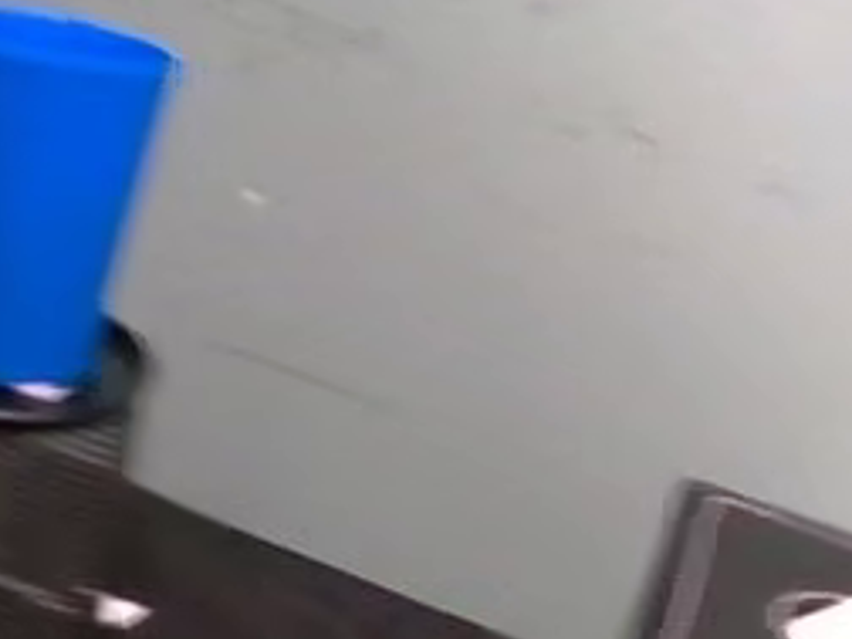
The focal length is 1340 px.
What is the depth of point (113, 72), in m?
0.29
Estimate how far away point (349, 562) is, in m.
0.80
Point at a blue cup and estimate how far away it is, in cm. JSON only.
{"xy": [35, 103], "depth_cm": 29.1}
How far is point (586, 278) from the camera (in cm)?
68.0
